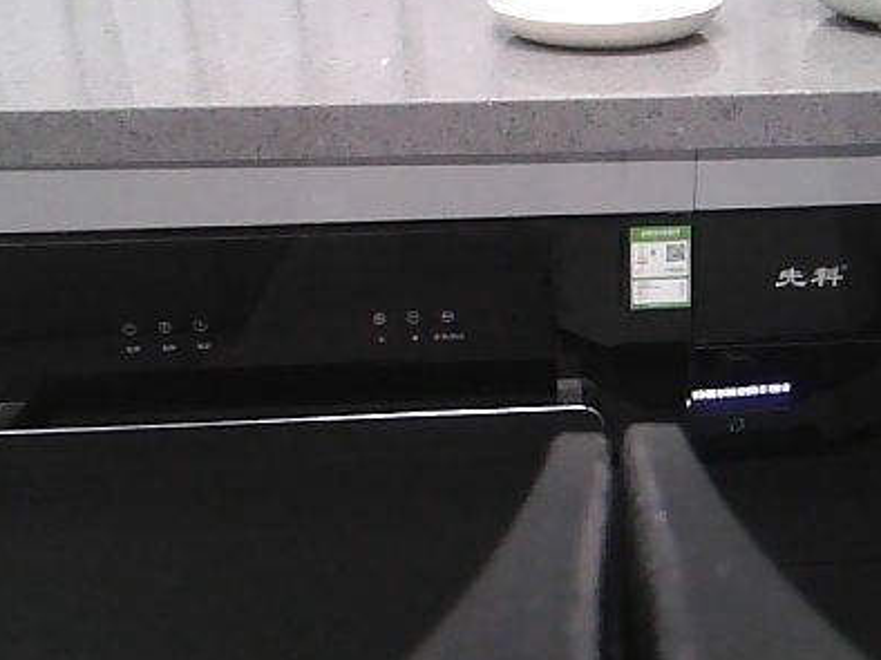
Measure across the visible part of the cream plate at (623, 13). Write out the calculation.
True size ≈ 17.1 cm
Opposite edges: (497, 13), (714, 13)
Size in the image = 714 − 497 = 217 px
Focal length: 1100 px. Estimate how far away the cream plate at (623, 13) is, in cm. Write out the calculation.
Depth = focal length × true size / size in the image = 1100 × 17.1 / 217 = 86.7 cm
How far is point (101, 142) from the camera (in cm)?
73.6
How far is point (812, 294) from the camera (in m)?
0.815
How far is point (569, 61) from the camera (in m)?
0.830
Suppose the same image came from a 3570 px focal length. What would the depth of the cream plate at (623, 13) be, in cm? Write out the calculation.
Depth = focal length × true size / size in the image = 3570 × 17.1 / 217 = 281.3 cm
